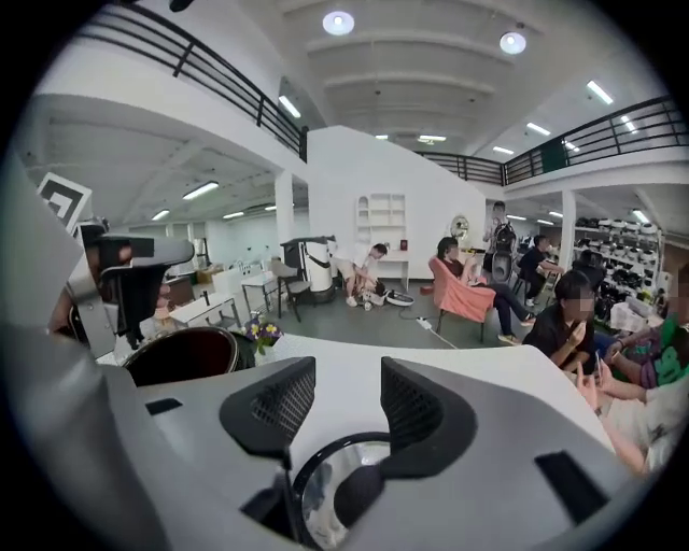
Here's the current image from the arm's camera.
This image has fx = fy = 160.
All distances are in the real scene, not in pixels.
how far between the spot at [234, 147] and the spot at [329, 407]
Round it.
Looks like 270 cm.

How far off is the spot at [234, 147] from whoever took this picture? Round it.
I'd estimate 149 cm.

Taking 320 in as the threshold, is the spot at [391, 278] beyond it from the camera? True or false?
false

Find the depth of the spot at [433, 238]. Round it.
Approximately 319 cm.

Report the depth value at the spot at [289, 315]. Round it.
225 cm.

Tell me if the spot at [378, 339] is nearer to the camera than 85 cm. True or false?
false

